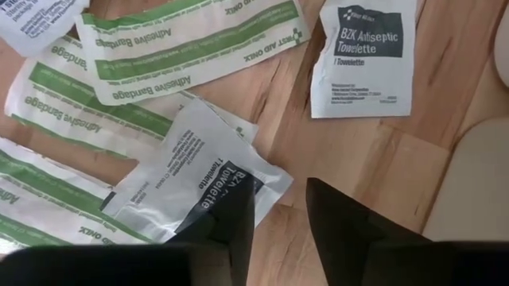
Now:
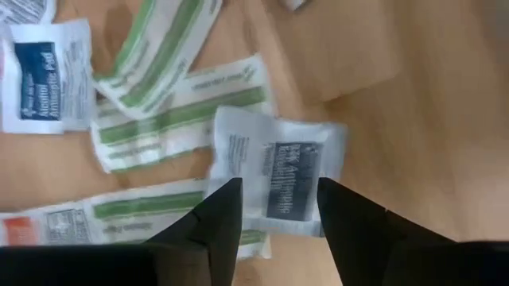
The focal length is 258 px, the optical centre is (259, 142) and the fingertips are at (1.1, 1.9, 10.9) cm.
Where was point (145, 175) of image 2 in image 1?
[54, 146]
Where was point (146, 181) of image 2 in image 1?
[51, 153]
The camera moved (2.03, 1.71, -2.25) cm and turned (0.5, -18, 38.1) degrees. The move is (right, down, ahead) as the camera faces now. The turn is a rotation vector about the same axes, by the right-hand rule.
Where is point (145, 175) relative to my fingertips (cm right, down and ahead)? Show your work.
Same point in image 1: (54, 146)
Lens distortion: small
With the camera's turn undone = (54, 146) rotated by (-0.5, 18, -38.1) degrees = (195, 230)
Parallax in y = 230 - 175 = 55 px
Pixels from centre = 230 - 142 = 88 px
Depth = (focal length * move down - pixels from centre * move ahead) / parallax = (258 * 1.71 - 88 * (-2.25)) / 55 = (441.18 - (-198)) / 55 = 639.18 / 55 = 11.6 cm
Right of the camera = (x - centre x) * depth / focal length = (145 - 259) * 11.6 / 258 = -5.1 cm
Down from the camera = (y - centre y) * depth / focal length = (175 - 142) * 11.6 / 258 = 1.5 cm
Offset = (right, down, depth) - fingertips = (-5.1, 1.5, 11.6) - (1.1, 1.9, 10.9) = (-6.2, -0.4, 0.7) cm
If I closed now, would that point be between the fingertips? no
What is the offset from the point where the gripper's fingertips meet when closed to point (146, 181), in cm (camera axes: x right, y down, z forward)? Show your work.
Same point in image 1: (51, 153)
Lens distortion: small
With the camera's turn undone = (51, 153) rotated by (-0.5, 18, -38.1) degrees = (197, 237)
Parallax in y = 237 - 181 = 56 px
Pixels from centre = 237 - 142 = 95 px
Depth = (focal length * move down - pixels from centre * move ahead) / parallax = (258 * 1.71 - 95 * (-2.25)) / 56 = (441.18 - (-213.75)) / 56 = 654.93 / 56 = 11.7 cm
Right of the camera = (x - centre x) * depth / focal length = (146 - 259) * 11.7 / 258 = -5.1 cm
Down from the camera = (y - centre y) * depth / focal length = (181 - 142) * 11.7 / 258 = 1.8 cm
Offset = (right, down, depth) - fingertips = (-5.1, 1.8, 11.7) - (1.1, 1.9, 10.9) = (-6.2, -0.1, 0.8) cm
If I closed now, would that point be between the fingertips? no
